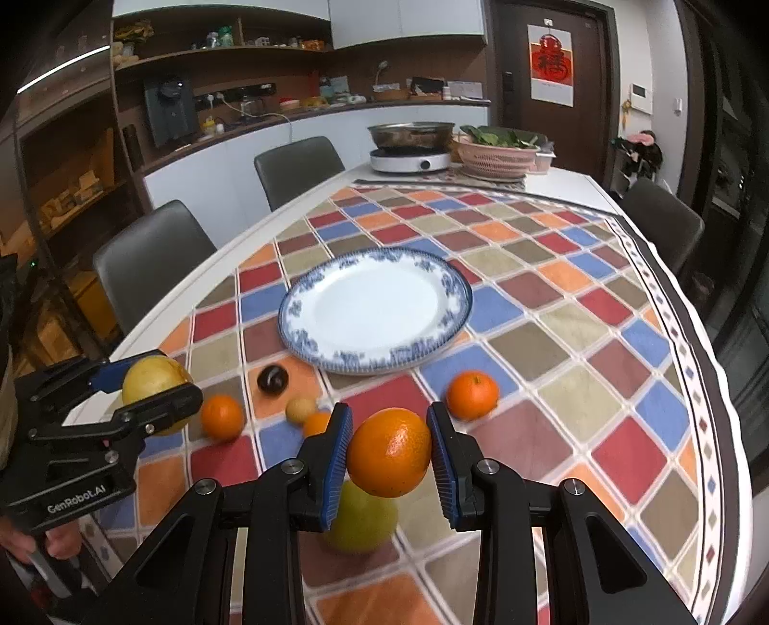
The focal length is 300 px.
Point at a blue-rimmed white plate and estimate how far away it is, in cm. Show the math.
Position in the image: (378, 309)
Opposite edges: (278, 322), (472, 299)
Size in pixels = √((472 − 278)² + (322 − 299)²) = 195 px
Actual size ≈ 21.2 cm
Distance = focal length × actual size ÷ size in pixels = 300 × 21.2 ÷ 195 = 32.6 cm
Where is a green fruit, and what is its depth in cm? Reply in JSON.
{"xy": [364, 524], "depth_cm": 13.4}
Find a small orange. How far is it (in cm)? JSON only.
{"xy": [474, 391], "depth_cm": 20.6}
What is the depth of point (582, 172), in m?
1.705
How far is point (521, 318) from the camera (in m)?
0.300
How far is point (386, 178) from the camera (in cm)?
75.3
